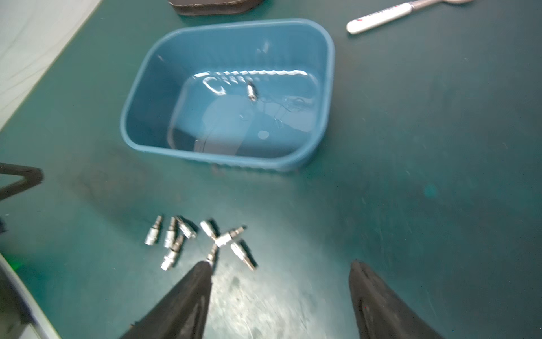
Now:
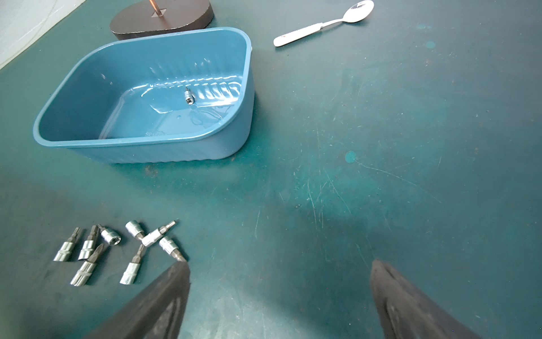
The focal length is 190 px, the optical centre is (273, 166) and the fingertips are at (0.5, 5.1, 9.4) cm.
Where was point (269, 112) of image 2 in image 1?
[337, 120]
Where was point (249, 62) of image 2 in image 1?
[332, 76]
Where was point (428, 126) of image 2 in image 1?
[540, 167]
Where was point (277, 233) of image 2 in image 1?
[341, 259]
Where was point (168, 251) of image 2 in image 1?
[239, 256]
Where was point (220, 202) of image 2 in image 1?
[285, 217]
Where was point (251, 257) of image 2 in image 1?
[314, 277]
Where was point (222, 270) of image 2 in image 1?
[288, 282]
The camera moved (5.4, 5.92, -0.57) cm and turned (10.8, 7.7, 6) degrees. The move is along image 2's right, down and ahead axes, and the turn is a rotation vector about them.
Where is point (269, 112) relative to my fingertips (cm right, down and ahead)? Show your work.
In image 1: (337, 120)
Lens distortion: small
Without the rotation = (337, 120) rotated by (-10.8, -7.7, -6) degrees = (305, 153)
Disparity in y = 153 - 112 = 41 px
Pixels from centre = 153 - 166 = -13 px
Depth = (focal length · move down - pixels from centre · move ahead) / disparity = (190 · 5.92 - (-13) · (-0.57)) / 41 = (1124.8 - 7.41) / 41 = 1117.39 / 41 = 27.3 cm
Right of the camera ≈ -0.6 cm
Down from the camera ≈ -7.3 cm
From the fingertips = (right, down, depth) - fingertips = (-0.6, -7.3, 27.3) - (0.5, 5.1, 9.4) = (-1.1, -12.4, 17.9) cm
Between the fingers? no
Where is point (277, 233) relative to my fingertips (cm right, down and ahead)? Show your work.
In image 1: (341, 259)
Lens distortion: small
Without the rotation = (341, 259) rotated by (-10.8, -7.7, -6) degrees = (331, 296)
Disparity in y = 296 - 233 = 63 px
Pixels from centre = 296 - 166 = 130 px
Depth = (focal length · move down - pixels from centre · move ahead) / disparity = (190 · 5.92 - 130 · (-0.57)) / 63 = (1124.8 - (-74.1)) / 63 = 1198.9 / 63 = 19.0 cm
Right of the camera ≈ 0.3 cm
Down from the camera ≈ 6.2 cm
From the fingertips = (right, down, depth) - fingertips = (0.3, 6.2, 19.0) - (0.5, 5.1, 9.4) = (-0.2, 1.1, 9.6) cm
Between the fingers? no
